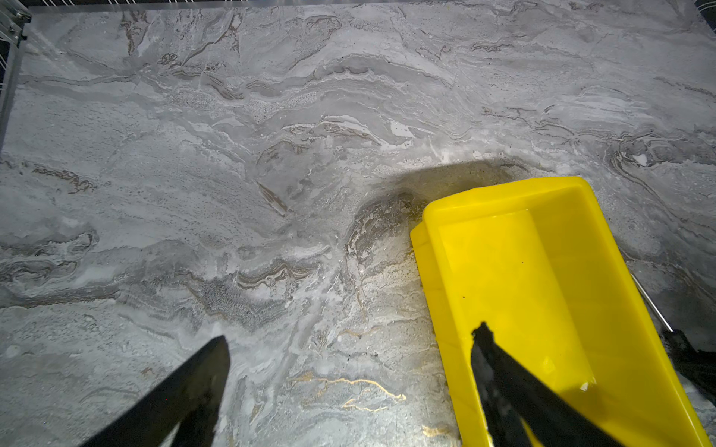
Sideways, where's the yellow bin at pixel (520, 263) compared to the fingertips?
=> 19.8 cm right
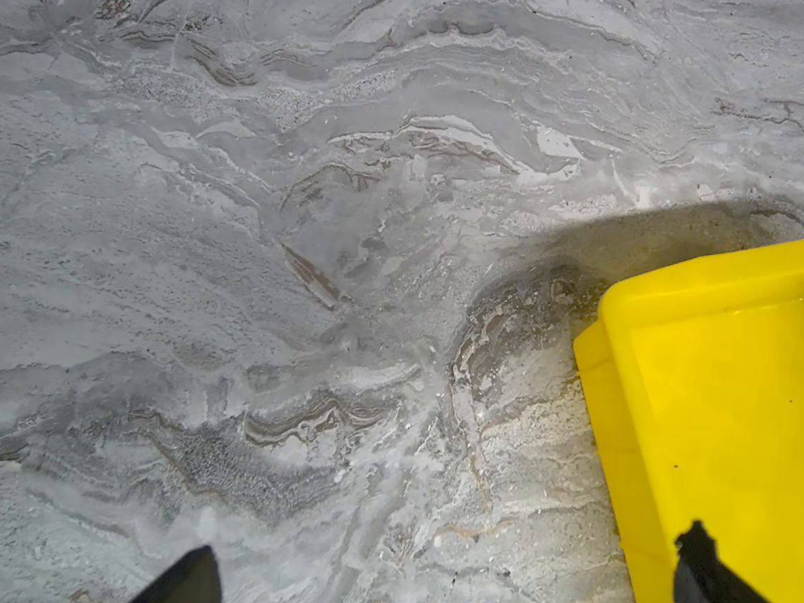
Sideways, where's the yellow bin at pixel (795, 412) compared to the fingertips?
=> 20.9 cm right
